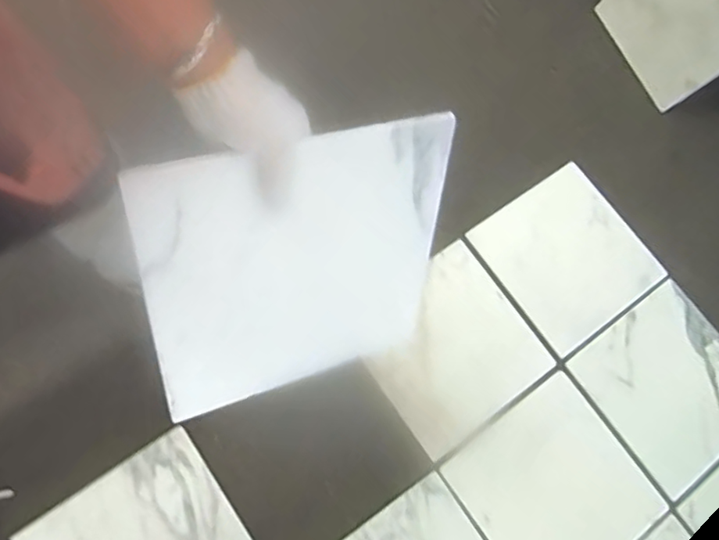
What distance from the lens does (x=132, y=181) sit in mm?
418

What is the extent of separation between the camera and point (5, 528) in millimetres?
902

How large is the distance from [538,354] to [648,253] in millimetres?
310

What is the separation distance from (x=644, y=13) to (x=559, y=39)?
0.589 ft

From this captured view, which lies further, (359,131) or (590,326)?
(590,326)

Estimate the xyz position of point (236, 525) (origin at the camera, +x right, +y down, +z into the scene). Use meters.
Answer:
(-0.207, 0.429, 0.953)

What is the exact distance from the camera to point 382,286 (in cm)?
62.1

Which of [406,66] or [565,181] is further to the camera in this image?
[406,66]

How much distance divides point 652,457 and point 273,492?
66.3cm

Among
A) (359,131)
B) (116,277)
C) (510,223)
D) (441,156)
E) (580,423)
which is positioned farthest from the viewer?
(510,223)

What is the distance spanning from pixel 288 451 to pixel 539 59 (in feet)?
3.336

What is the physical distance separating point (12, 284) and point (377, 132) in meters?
0.752

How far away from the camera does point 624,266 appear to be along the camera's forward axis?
111.5cm

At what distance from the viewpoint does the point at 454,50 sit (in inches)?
56.18

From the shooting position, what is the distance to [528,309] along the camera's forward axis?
3.556 ft

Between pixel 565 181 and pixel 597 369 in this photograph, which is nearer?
pixel 597 369

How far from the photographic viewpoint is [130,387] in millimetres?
978

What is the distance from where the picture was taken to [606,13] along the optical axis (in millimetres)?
1265

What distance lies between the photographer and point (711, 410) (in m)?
1.040

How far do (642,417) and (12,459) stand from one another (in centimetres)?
109.0

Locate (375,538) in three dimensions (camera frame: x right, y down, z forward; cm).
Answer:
(2.7, 44.7, 94.7)

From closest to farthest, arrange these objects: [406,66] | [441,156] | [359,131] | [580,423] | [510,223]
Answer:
[359,131], [441,156], [580,423], [510,223], [406,66]

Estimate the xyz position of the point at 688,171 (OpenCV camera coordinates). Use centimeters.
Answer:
(67.4, -20.3, 117.6)
